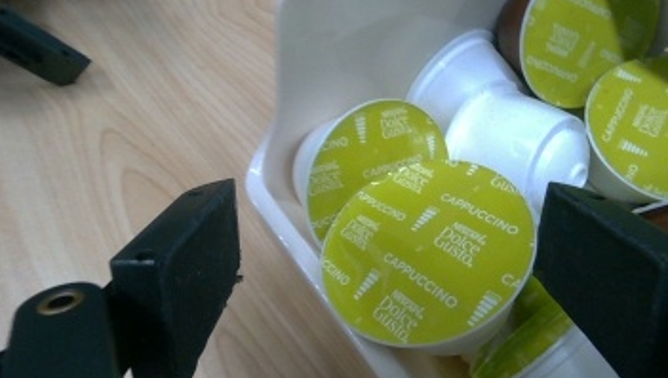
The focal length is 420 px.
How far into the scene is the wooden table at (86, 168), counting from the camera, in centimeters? It's roughly 19.7 centimeters from the lens.
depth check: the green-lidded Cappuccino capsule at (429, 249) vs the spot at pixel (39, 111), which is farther The farther one is the spot at pixel (39, 111).
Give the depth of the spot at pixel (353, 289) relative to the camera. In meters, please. It's about 0.097 meters away.
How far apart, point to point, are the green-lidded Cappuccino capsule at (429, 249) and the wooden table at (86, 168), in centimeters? Close to 17.3 centimeters.
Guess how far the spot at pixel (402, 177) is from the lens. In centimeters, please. The spot at pixel (402, 177) sits about 10.9 centimeters away.
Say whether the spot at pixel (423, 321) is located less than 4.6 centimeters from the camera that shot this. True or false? false
